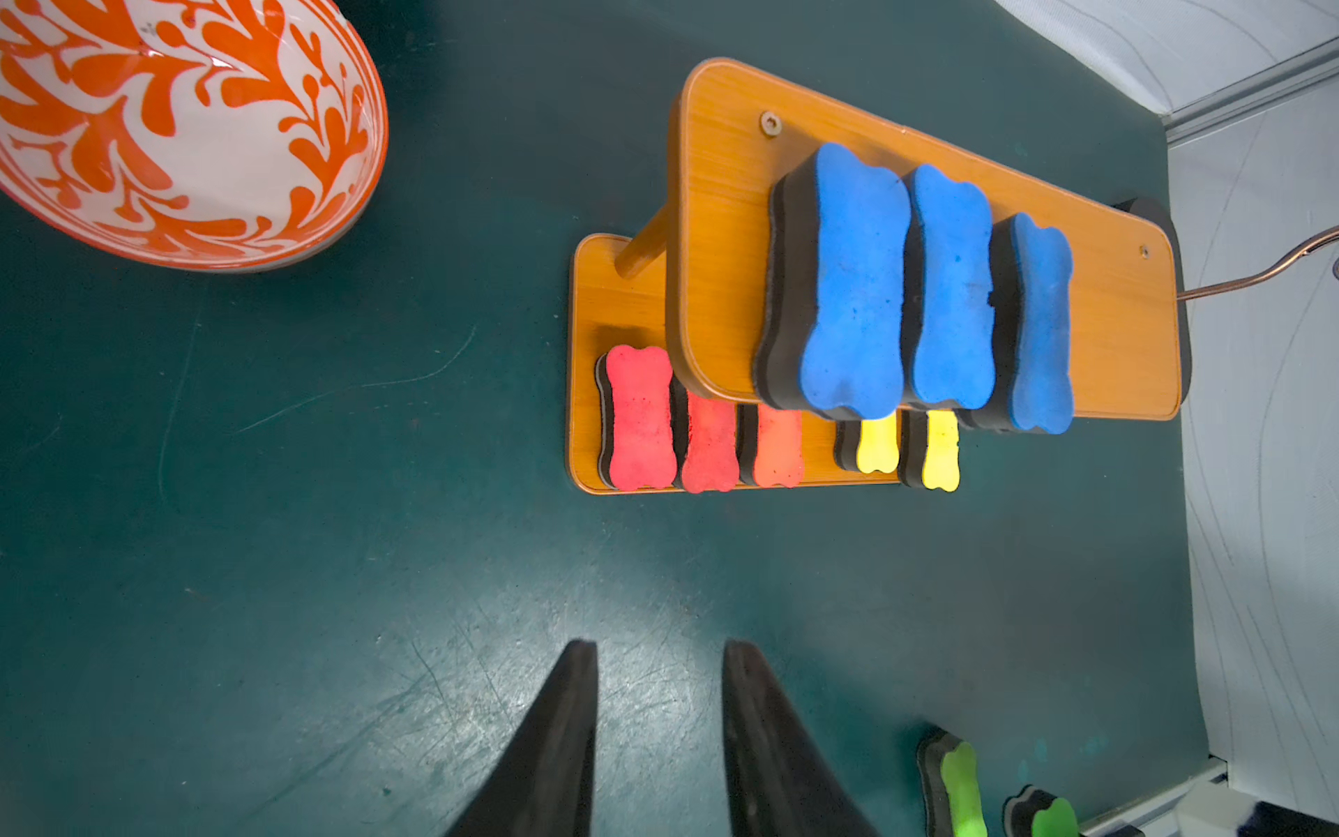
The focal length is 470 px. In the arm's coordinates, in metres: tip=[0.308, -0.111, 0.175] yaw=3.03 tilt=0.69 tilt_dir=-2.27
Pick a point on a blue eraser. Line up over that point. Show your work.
Blue eraser: pixel (950, 315)
Spot straight below the gripper: (530, 538)
Offset right in the image ≈ 0.097 m
Offset up in the image ≈ 0.079 m
Image right, in the arm's axes = (cos(yaw), sin(yaw)) = (cos(3.03), sin(3.03)) = (-0.994, 0.111)
Image up, in the arm's axes = (-sin(yaw), cos(yaw)) = (-0.111, -0.994)
Move = offset right * image right + offset up * image up = 0.097 * (-0.994, 0.111) + 0.079 * (-0.111, -0.994) = (-0.105, -0.068) m
Goal = tip + move = (0.308, -0.111) + (-0.105, -0.068) = (0.203, -0.179) m
Distance to move = sqrt((-0.105)^2 + (-0.068)^2) = 0.125 m
Already lined up (within 0.02 m)? 0.125 >= 0.02, so no
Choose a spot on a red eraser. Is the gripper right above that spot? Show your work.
Red eraser: pixel (634, 373)
Spot straight below the gripper: (530, 538)
Offset right in the image ≈ 0.047 m
Offset up in the image ≈ 0.080 m
Image right, in the arm's axes = (cos(yaw), sin(yaw)) = (cos(3.03), sin(3.03)) = (-0.994, 0.111)
Image up, in the arm's axes = (-sin(yaw), cos(yaw)) = (-0.111, -0.994)
Move = offset right * image right + offset up * image up = 0.047 * (-0.994, 0.111) + 0.080 * (-0.111, -0.994) = (-0.056, -0.074) m
Goal = tip + move = (0.308, -0.111) + (-0.056, -0.074) = (0.252, -0.185) m
Distance to move = sqrt((-0.056)^2 + (-0.074)^2) = 0.093 m
Lined up (within 0.02 m)? 0.093 >= 0.02, so no
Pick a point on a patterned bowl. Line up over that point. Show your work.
Patterned bowl: pixel (192, 120)
Spot straight below the gripper: (530, 538)
Offset right in the image ≈ -0.137 m
Offset up in the image ≈ 0.165 m
Image right, in the arm's axes = (cos(yaw), sin(yaw)) = (cos(3.03), sin(3.03)) = (-0.994, 0.111)
Image up, in the arm's axes = (-sin(yaw), cos(yaw)) = (-0.111, -0.994)
Move = offset right * image right + offset up * image up = -0.137 * (-0.994, 0.111) + 0.165 * (-0.111, -0.994) = (0.118, -0.179) m
Goal = tip + move = (0.308, -0.111) + (0.118, -0.179) = (0.426, -0.290) m
Distance to move = sqrt(0.118^2 + (-0.179)^2) = 0.214 m
Already lined up (within 0.02 m)? 0.214 >= 0.02, so no
